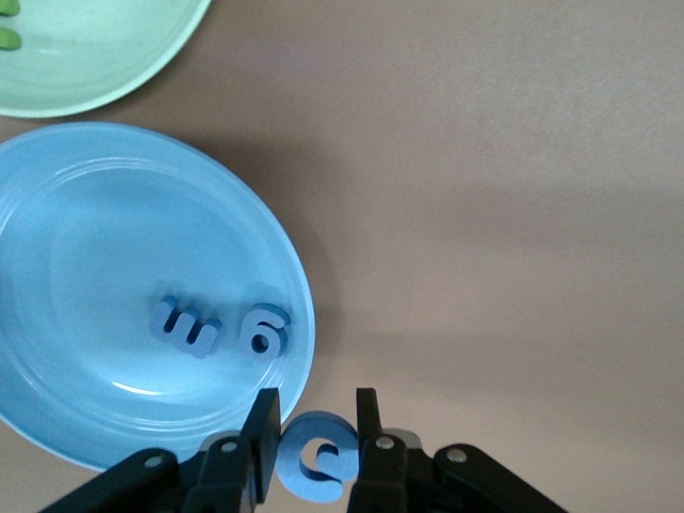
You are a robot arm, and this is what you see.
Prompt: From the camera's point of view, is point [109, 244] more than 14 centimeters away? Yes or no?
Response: yes

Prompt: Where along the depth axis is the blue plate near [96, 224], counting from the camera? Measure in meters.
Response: 0.222

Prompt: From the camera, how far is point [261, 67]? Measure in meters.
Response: 0.198

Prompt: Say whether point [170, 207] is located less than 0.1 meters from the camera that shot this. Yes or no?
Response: no

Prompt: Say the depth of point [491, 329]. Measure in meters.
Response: 0.236

